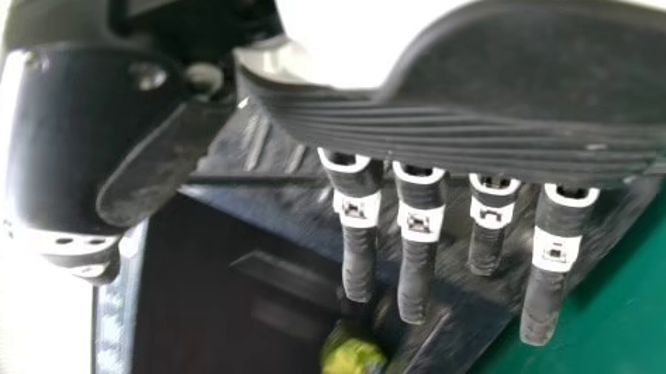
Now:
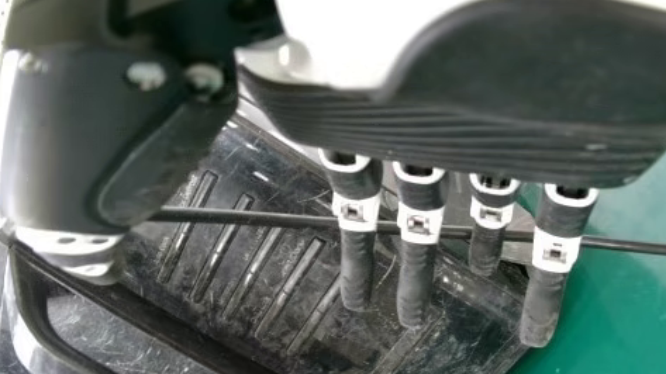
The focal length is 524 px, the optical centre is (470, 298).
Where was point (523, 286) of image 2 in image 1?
hidden
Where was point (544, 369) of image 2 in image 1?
[661, 227]
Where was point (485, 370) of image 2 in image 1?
[598, 232]
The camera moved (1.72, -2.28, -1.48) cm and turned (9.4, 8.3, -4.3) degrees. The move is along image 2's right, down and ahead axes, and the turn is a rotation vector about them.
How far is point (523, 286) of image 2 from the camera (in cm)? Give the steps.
In image 1: hidden, so can't triangulate
Depth ~ 24.6 cm
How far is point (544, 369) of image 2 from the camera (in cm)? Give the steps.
In image 1: (661, 227)
Lens distortion: too large to triangulate
Depth ~ 25.3 cm
